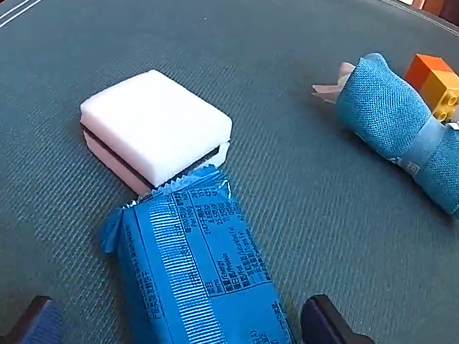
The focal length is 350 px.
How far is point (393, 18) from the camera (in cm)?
30.8
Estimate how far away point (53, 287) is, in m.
0.125
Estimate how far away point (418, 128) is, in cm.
14.8
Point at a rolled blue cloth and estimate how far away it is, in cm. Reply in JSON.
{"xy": [410, 139], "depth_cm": 15.1}
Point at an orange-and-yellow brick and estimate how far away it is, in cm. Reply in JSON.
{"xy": [436, 81], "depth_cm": 18.3}
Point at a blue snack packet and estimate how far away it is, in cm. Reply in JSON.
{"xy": [204, 327], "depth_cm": 9.9}
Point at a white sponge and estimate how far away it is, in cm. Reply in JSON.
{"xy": [156, 129], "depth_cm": 13.7}
